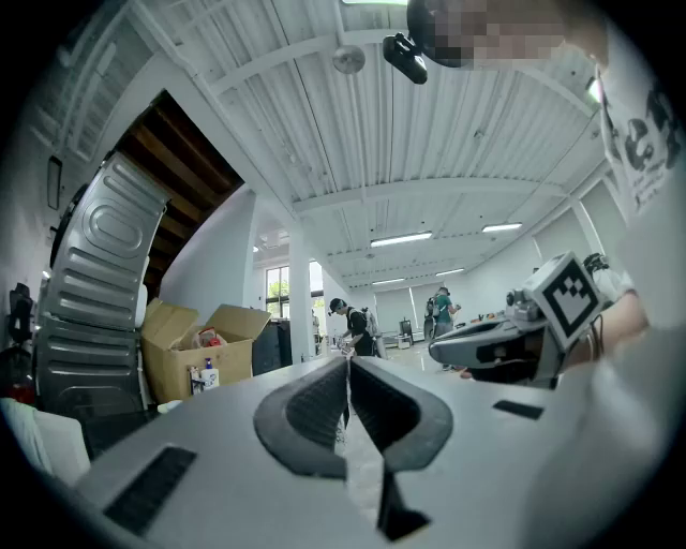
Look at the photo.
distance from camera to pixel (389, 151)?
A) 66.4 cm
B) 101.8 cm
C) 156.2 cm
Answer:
C)
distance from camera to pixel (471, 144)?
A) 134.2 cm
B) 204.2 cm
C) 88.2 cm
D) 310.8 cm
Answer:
A)
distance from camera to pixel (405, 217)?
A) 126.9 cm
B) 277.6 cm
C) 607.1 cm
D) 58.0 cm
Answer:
B)
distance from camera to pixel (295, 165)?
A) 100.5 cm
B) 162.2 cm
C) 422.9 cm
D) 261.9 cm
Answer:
B)
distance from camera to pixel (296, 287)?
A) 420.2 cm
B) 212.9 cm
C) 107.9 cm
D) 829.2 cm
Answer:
B)
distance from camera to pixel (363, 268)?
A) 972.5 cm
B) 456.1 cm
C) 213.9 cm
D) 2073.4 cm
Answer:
B)
